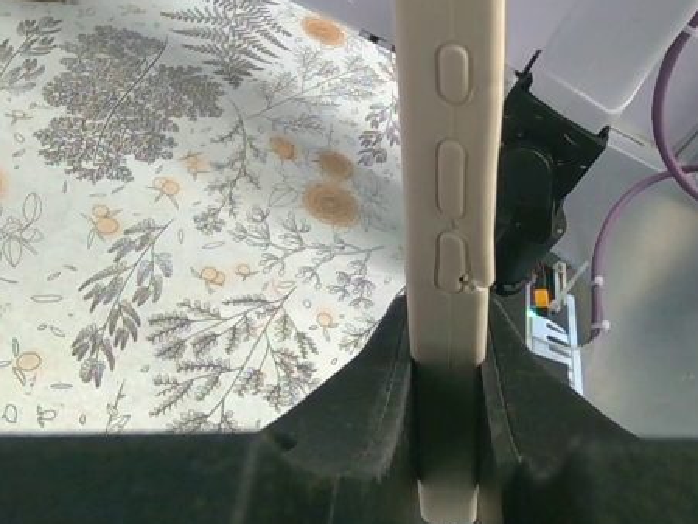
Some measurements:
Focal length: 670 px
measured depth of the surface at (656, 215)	0.63 m
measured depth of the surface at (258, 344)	0.38 m
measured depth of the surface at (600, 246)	0.53 m
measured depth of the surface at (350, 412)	0.09 m
